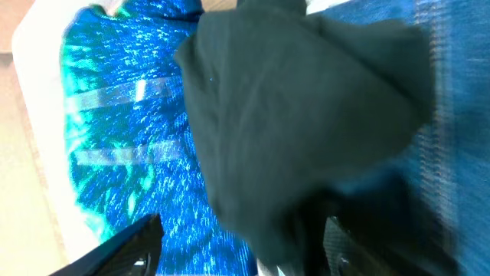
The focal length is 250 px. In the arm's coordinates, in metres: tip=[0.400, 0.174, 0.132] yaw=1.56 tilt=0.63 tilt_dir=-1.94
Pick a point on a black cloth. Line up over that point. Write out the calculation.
Black cloth: pixel (291, 115)
Where the gripper would land: (260, 213)
Error right in the picture ~ 0.009 m
Error up in the picture ~ 0.041 m
Picture right, in the arm's axes = (cos(yaw), sin(yaw)) = (cos(1.56), sin(1.56)) = (0.011, 1.000)
Picture up, in the arm's axes = (-sin(yaw), cos(yaw)) = (-1.000, 0.011)
Move = error right * picture right + error up * picture up = 0.009 * (0.011, 1.000) + 0.041 * (-1.000, 0.011) = (-0.041, 0.009) m
Goal = tip + move = (0.400, 0.174) + (-0.041, 0.009) = (0.359, 0.183) m
Distance to move = sqrt((-0.041)**2 + 0.009**2) = 0.042 m
Lined up before moving (within 0.02 m)? 0.042 >= 0.02, so no
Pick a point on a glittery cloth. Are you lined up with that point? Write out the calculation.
Glittery cloth: pixel (115, 138)
Where the gripper would land: (260, 213)
Error right in the picture ~ -0.128 m
Error up in the picture ~ 0.014 m
Picture right, in the arm's axes = (cos(yaw), sin(yaw)) = (cos(1.56), sin(1.56)) = (0.011, 1.000)
Picture up, in the arm's axes = (-sin(yaw), cos(yaw)) = (-1.000, 0.011)
Move = error right * picture right + error up * picture up = -0.128 * (0.011, 1.000) + 0.014 * (-1.000, 0.011) = (-0.015, -0.128) m
Goal = tip + move = (0.400, 0.174) + (-0.015, -0.128) = (0.385, 0.046) m
Distance to move = sqrt((-0.015)**2 + (-0.128)**2) = 0.129 m
Lined up (within 0.02 m)? 0.129 >= 0.02, so no
